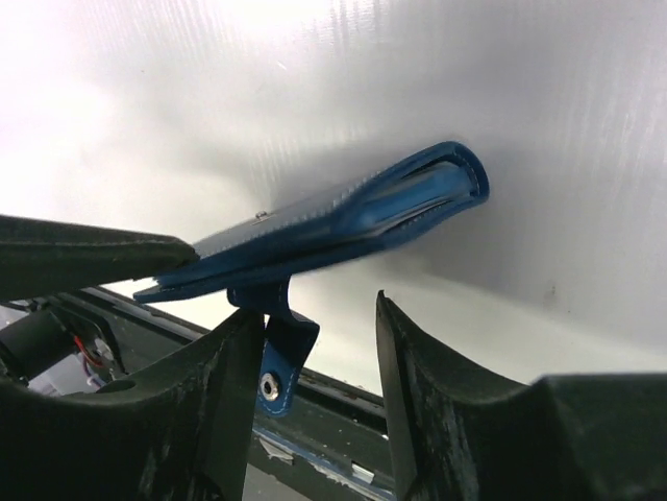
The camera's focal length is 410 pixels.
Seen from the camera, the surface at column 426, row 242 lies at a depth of 0.16 meters.
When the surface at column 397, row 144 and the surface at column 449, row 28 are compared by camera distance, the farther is the surface at column 397, row 144.
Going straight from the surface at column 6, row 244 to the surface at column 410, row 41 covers 0.12 meters.
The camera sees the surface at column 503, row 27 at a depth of 0.11 meters.
